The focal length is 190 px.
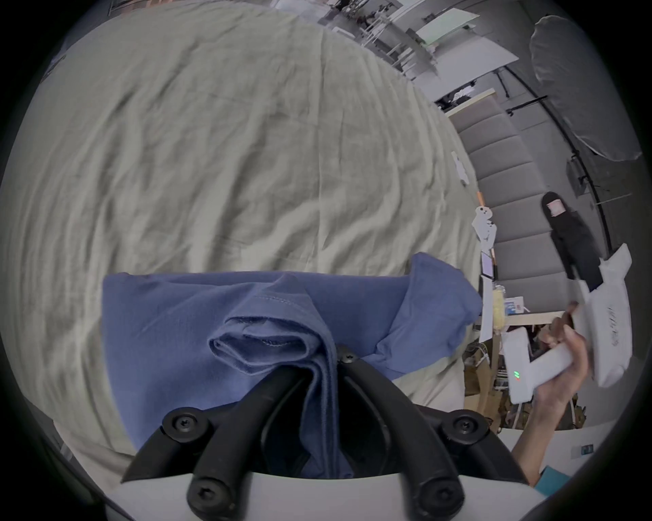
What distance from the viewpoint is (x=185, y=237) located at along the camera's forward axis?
12.1 cm

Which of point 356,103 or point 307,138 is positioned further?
point 356,103

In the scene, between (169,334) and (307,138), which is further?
(307,138)

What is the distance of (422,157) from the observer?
371 millimetres

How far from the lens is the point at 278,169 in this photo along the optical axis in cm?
17.3

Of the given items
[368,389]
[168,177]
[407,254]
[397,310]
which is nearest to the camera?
[368,389]

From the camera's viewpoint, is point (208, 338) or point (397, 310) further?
point (397, 310)

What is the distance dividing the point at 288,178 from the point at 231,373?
17.4 cm

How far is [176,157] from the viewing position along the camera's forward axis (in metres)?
0.12

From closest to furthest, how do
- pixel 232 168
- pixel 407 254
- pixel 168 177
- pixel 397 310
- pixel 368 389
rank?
1. pixel 368 389
2. pixel 168 177
3. pixel 232 168
4. pixel 397 310
5. pixel 407 254

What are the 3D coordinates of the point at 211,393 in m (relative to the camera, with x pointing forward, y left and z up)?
(0.097, 0.079, -0.091)

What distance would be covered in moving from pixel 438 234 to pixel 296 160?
0.30 meters

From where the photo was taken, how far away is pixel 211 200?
0.14 metres

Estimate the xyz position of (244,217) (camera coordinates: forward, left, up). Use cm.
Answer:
(14.9, 6.8, 3.6)

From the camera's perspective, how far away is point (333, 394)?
81 mm

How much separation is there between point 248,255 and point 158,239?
0.244ft

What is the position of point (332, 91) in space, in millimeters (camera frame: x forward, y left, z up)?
(247, -10, 290)

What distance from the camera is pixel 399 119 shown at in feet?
1.19

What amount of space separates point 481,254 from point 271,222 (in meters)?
0.66

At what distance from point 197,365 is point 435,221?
0.41 metres

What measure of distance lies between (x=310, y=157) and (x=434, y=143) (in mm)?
487

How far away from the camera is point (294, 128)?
0.19 m

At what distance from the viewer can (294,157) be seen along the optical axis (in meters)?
0.18
